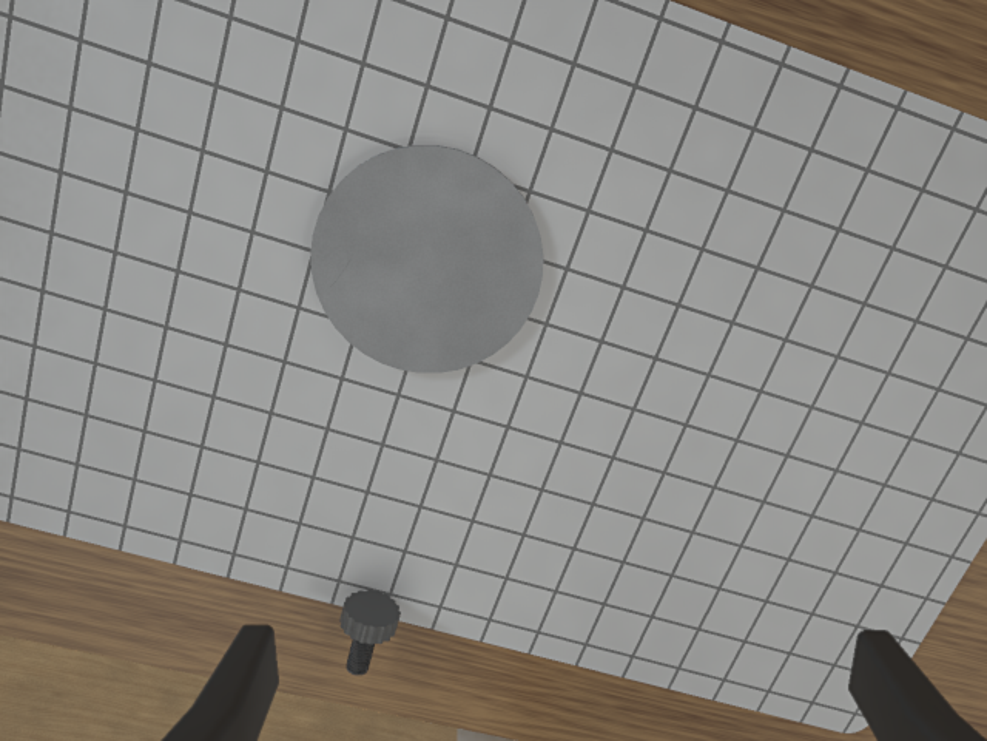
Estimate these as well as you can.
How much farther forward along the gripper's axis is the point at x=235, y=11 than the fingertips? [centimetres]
24.5cm.

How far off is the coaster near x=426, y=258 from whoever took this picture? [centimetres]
36.6cm.

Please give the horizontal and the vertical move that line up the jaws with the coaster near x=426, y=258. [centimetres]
Left: 4.4cm, then up: 1.3cm.

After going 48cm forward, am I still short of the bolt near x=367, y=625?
No.

